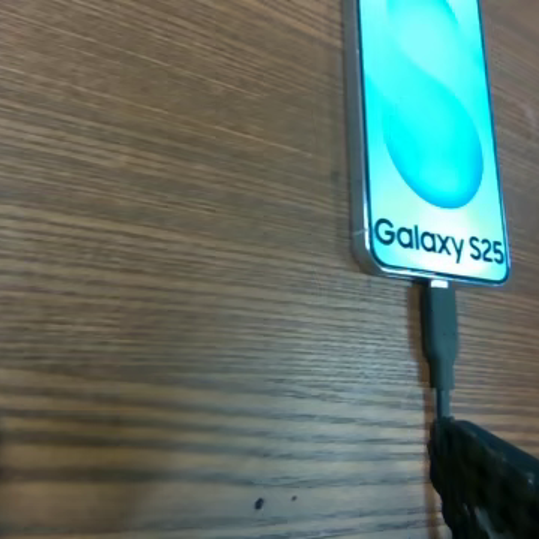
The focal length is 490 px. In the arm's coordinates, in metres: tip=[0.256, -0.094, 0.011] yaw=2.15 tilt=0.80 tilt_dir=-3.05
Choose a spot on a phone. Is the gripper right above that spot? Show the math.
Phone: pixel (430, 231)
Spot straight below the gripper: (164, 431)
Error right in the image ≈ 0.090 m
Error up in the image ≈ 0.062 m
Image right, in the arm's axes = (cos(yaw), sin(yaw)) = (cos(2.15), sin(2.15)) = (-0.547, 0.837)
Image up, in the arm's axes = (-sin(yaw), cos(yaw)) = (-0.837, -0.547)
Move = error right × image right + error up × image up = 0.090 × (-0.547, 0.837) + 0.062 × (-0.837, -0.547) = (-0.101, 0.041) m
New position = tip + move = (0.256, -0.094) + (-0.101, 0.041) = (0.155, -0.053) m
Distance to move = √((-0.101)² + 0.041²) = 0.109 m
Lined up (within 0.02 m)? 0.109 ≥ 0.02, so no
